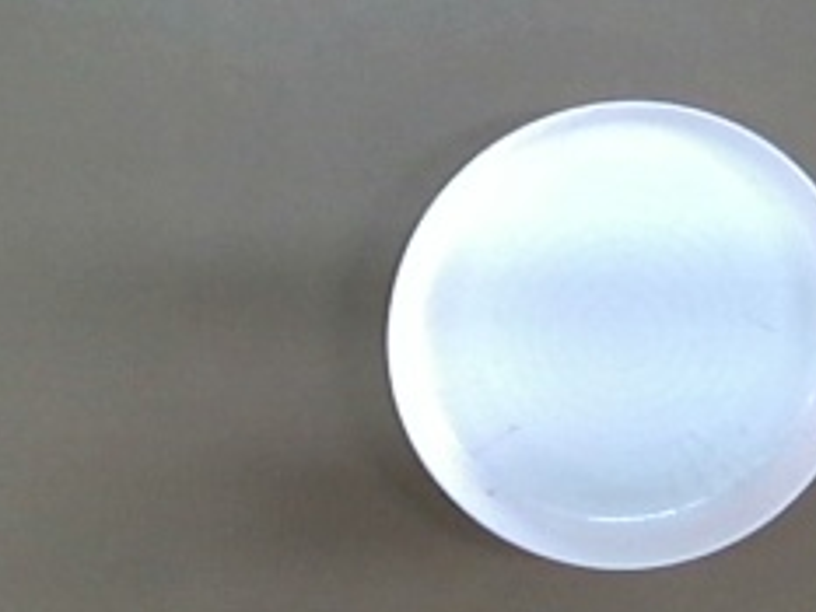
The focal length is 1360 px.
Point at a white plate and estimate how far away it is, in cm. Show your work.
Location: (625, 302)
Edge pixels: (458, 503), (798, 164)
Size in pixels = sqrt((798 - 458)**2 + (503 - 164)**2) = 480 px
Actual size ~ 18.7 cm
Depth = focal length * actual size / size in pixels = 1360 * 18.7 / 480 = 53.0 cm
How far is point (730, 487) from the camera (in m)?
0.544
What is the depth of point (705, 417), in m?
0.543
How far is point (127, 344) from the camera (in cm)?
54.5
